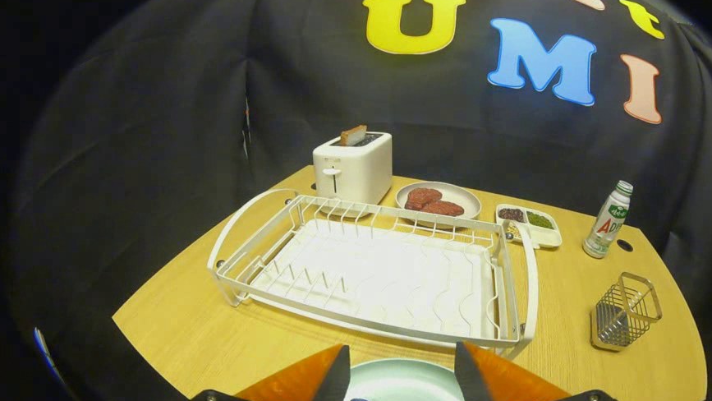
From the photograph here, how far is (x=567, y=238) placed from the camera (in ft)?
1.537

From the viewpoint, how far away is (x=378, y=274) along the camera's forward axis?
1.334ft

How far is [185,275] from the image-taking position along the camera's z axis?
439 mm

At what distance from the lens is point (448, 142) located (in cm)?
78.5

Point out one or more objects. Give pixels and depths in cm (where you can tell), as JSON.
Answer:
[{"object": "small tray", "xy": [535, 220], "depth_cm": 52.5}, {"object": "toaster", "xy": [353, 168], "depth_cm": 51.0}, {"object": "bottle", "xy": [608, 220], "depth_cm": 36.0}, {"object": "white dish rack", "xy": [375, 273], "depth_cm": 40.9}, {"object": "bench", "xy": [204, 331], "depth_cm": 31.3}, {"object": "small wire basket", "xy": [625, 313]}]

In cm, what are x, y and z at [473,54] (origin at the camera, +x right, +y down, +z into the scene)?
(31.4, -52.9, 64.8)

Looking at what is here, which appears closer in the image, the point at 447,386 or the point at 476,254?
the point at 447,386

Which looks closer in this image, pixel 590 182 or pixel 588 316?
pixel 588 316

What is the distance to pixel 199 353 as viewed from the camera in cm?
27.2

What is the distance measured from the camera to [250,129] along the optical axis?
0.945 metres

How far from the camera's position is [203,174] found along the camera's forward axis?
82.9 cm

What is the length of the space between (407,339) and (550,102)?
84.8cm

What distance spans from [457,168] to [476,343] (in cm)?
69.2

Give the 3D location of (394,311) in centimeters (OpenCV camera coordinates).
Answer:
(4.9, 17.3, 33.7)

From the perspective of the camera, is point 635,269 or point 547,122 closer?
point 635,269

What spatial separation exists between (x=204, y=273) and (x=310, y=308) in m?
0.291

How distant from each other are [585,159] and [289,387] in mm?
989

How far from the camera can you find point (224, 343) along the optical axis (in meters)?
0.294
